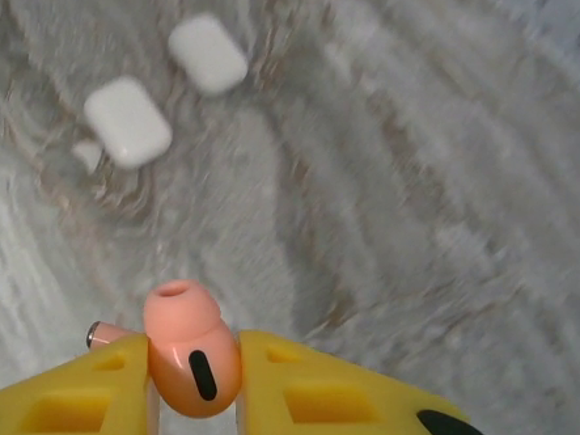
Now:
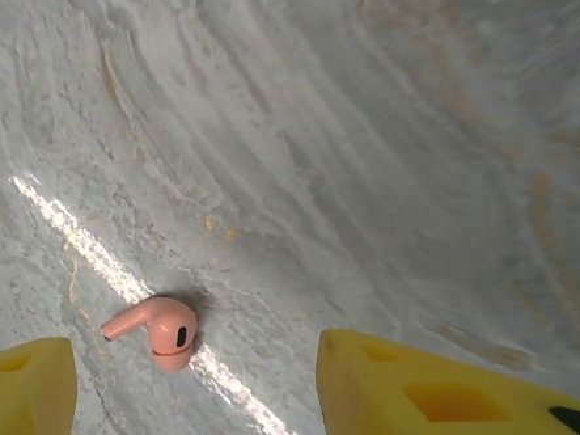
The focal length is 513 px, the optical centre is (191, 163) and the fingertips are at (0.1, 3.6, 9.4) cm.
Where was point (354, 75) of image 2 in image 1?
[51, 255]
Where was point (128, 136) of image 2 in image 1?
out of view
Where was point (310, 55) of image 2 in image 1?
[32, 241]
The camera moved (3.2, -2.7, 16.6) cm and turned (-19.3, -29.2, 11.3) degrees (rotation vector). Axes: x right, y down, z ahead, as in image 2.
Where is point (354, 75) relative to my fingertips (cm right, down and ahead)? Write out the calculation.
Same point in image 1: (51, 255)
Lens distortion: small, but the point shifts too little to triangulate reliably
Depth ≈ 15.0 cm
Right of the camera = (x − centre x) × depth ÷ focal length = (354 − 191) × 15.0 ÷ 513 = 4.8 cm
Down from the camera = (y − centre y) × depth ÷ focal length = (75 − 163) × 15.0 ÷ 513 = -2.6 cm
From the fingertips = (right, down, depth) − fingertips = (4.8, -2.6, 15.0) − (0.1, 3.6, 9.4) = (4.7, -6.2, 5.6) cm
Between the fingers? no
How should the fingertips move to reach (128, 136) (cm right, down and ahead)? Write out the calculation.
Same point in image 1: out of view, so can't triangulate
Depth ≈ 17.0 cm
Right of the camera = (x − centre x) × depth ÷ focal length = (128 − 191) × 17.0 ÷ 513 = -2.1 cm
Down from the camera = (y − centre y) × depth ÷ focal length = (136 − 163) × 17.0 ÷ 513 = -0.9 cm
From the fingertips = (right, down, depth) − fingertips = (-2.1, -0.9, 17.0) − (0.1, 3.6, 9.4) = (-2.2, -4.5, 7.6) cm
Between the fingers? no
